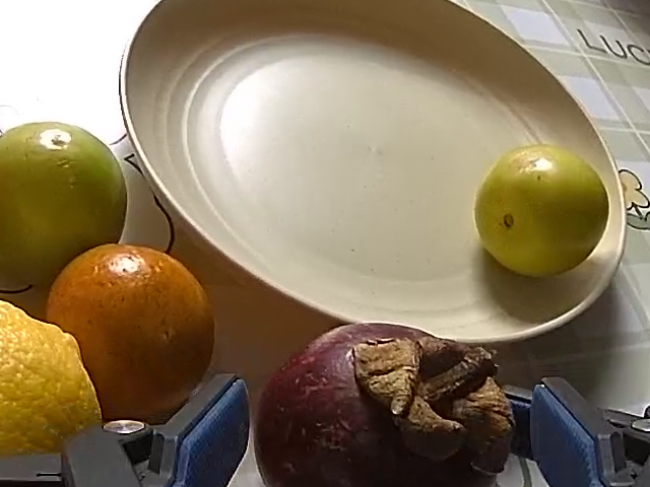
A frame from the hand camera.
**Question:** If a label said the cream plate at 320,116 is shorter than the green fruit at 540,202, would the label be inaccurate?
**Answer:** Yes

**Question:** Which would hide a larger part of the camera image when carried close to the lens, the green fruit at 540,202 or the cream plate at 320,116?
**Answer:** The cream plate

